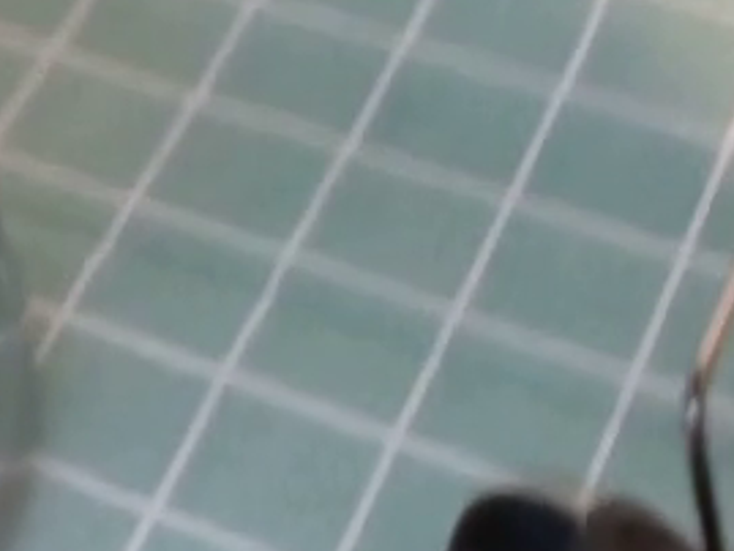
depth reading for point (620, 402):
42 centimetres
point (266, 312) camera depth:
43 centimetres
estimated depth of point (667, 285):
43 centimetres
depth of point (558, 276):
43 centimetres
